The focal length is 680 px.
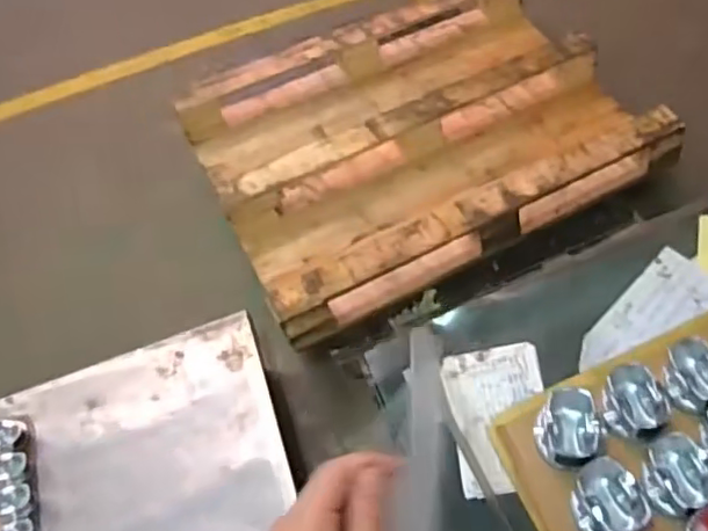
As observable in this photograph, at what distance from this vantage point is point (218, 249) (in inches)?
86.78

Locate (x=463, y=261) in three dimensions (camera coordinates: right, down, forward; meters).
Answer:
(0.262, -0.011, 1.544)

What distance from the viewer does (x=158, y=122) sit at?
2236 millimetres

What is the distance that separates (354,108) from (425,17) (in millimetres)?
356

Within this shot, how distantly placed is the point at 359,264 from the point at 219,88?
0.77 meters

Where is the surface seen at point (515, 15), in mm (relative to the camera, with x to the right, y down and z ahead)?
(483, -733, 1948)

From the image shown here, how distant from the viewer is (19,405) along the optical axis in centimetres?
155.2

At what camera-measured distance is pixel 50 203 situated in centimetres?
213.1

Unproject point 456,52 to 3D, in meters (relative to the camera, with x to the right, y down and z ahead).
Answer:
(0.317, -0.630, 2.000)

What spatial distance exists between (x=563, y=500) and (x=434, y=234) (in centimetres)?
91.7

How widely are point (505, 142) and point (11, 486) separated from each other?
1302 millimetres

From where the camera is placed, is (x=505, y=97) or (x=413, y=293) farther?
(x=505, y=97)

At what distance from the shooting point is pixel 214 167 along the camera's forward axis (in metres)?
1.91

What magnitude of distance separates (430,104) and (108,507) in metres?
1.14

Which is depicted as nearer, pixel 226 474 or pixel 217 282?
pixel 226 474

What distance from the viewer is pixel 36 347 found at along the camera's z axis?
1976 millimetres

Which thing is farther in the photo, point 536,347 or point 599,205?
point 599,205

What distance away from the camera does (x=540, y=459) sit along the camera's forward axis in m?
0.64

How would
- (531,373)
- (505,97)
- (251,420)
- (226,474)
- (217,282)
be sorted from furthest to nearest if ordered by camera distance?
(217,282) → (505,97) → (251,420) → (226,474) → (531,373)

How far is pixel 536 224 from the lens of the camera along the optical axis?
1.54m

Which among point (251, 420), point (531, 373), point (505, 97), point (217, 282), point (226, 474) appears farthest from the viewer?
point (217, 282)

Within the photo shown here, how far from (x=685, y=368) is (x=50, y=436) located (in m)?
1.29

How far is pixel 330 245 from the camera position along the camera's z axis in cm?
176.1
